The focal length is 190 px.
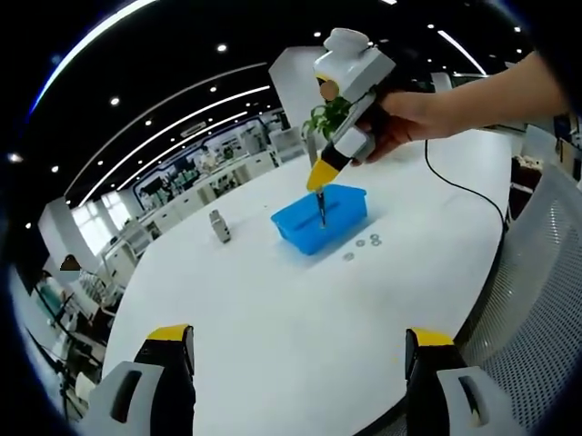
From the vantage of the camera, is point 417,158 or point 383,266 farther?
point 417,158

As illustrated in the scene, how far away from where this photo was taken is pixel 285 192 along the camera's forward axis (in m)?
0.666

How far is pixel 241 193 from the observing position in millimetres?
898

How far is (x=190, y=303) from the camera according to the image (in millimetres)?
321

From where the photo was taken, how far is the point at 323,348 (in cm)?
18.6

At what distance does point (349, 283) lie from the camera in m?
0.250

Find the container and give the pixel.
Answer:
[341,204]

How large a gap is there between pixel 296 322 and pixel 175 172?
18.647 ft

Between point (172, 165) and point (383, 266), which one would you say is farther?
point (172, 165)

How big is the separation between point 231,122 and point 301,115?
2.555m

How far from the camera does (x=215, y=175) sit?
105.39 inches

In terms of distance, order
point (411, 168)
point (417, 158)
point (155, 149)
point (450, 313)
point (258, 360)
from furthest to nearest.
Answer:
point (155, 149), point (417, 158), point (411, 168), point (258, 360), point (450, 313)

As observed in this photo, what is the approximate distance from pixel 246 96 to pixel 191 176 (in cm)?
263.3

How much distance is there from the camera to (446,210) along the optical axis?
29.1 centimetres

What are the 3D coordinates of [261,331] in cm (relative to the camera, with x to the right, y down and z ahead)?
(-5.4, 12.7, 23.0)

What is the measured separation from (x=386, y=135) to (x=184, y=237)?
77.7 centimetres

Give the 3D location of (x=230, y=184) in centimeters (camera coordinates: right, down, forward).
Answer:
(-171.4, -122.3, 426.7)

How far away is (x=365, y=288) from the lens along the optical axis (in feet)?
0.770
